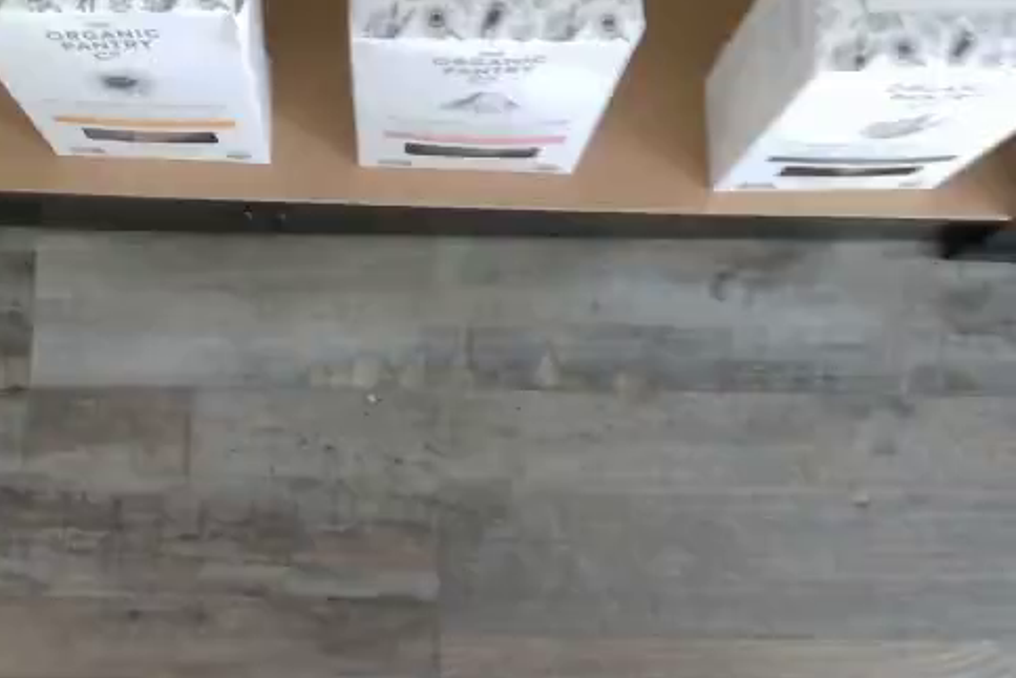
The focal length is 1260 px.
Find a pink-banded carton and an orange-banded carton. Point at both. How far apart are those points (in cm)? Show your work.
Pink-banded carton: at (494, 28), depth: about 52.7 cm
Orange-banded carton: at (114, 19), depth: about 53.3 cm
Offset across the image: about 15.9 cm
Depth offset = 53.3 - 52.7 = 0.6 cm
Straight-line distance = sqrt(offset across the image^2 + depth offset^2) = sqrt(15.9^2 + 0.6^2) = 15.9 cm
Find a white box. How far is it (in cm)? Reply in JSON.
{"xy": [857, 61], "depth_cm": 52.2}
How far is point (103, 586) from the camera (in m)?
0.743
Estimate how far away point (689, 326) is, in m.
0.764
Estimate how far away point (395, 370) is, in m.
0.761
